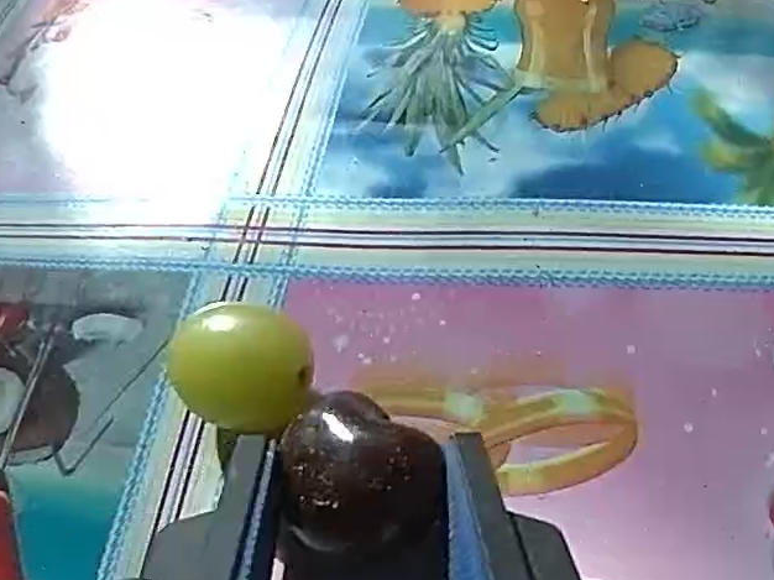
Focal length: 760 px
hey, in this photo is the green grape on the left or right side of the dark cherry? Left.
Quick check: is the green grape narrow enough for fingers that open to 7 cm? Yes.
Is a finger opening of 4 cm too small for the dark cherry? No.
